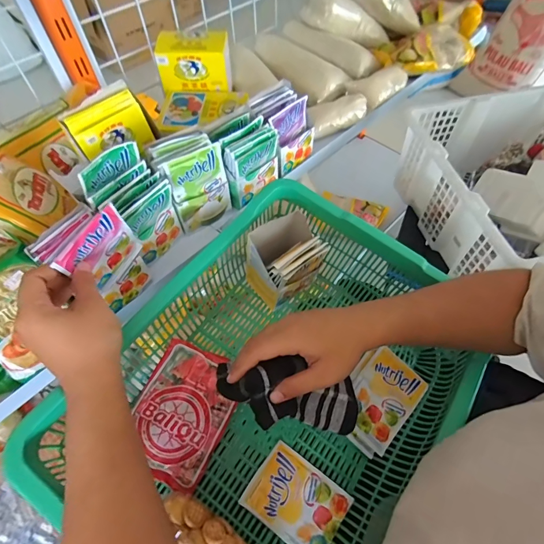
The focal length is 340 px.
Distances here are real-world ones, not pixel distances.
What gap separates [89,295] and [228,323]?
0.216m

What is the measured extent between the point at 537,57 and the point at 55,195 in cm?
177.8

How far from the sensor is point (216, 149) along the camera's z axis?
45.0cm

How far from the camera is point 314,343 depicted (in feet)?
1.043

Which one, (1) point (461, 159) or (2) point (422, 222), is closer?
(2) point (422, 222)

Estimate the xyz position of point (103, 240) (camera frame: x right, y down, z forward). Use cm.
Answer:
(-17.3, -3.2, 35.1)

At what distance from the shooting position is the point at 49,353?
0.279 metres

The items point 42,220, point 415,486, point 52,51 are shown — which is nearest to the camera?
point 415,486

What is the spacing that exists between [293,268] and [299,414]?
0.168m

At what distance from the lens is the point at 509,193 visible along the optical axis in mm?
615

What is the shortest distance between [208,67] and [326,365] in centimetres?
51.3

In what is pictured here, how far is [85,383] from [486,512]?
0.302m

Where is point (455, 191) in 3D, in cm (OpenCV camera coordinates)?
(28.8, -12.6, 53.7)

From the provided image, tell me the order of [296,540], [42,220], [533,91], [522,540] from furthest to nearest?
[533,91]
[42,220]
[296,540]
[522,540]

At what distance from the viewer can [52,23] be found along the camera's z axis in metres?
0.459

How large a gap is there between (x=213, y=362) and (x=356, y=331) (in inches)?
8.15

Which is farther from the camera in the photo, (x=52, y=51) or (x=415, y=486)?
(x=52, y=51)

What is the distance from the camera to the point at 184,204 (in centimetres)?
47.2

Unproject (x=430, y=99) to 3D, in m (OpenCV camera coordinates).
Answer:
(0.722, -0.787, 1.558)

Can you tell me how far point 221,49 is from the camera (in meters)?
0.560

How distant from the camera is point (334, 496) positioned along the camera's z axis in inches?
15.35

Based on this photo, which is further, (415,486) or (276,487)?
(276,487)

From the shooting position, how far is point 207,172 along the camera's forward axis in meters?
0.464
